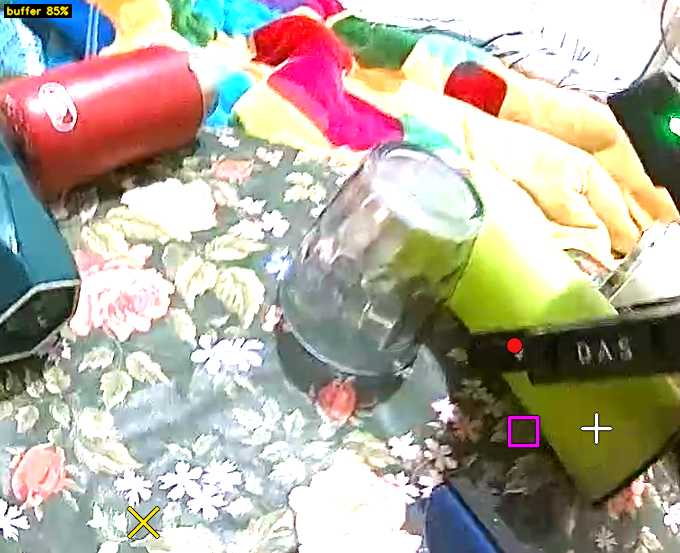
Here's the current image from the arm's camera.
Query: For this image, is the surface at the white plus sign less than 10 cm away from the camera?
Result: no
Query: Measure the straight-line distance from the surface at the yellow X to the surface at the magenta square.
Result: Around 18.6 cm, point to point.
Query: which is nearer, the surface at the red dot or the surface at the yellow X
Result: The surface at the yellow X.
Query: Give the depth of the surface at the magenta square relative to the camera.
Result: 27.4 cm from the camera.
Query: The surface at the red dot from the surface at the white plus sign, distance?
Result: I'd say 5.1 cm.
